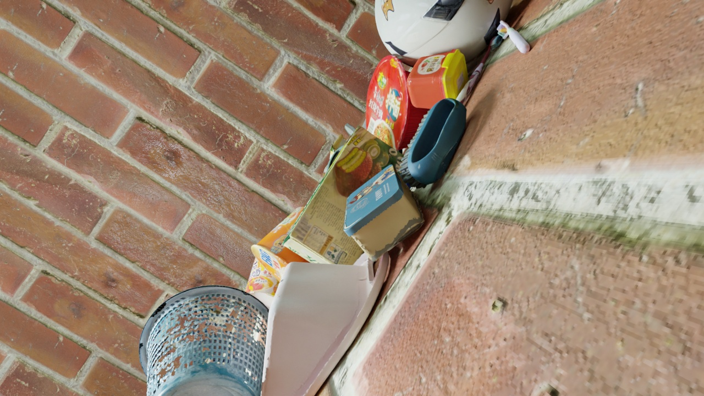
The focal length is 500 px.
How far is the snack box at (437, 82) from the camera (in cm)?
82.2
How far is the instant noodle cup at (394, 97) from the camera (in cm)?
93.5
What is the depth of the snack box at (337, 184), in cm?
83.6
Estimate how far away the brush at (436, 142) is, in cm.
65.9
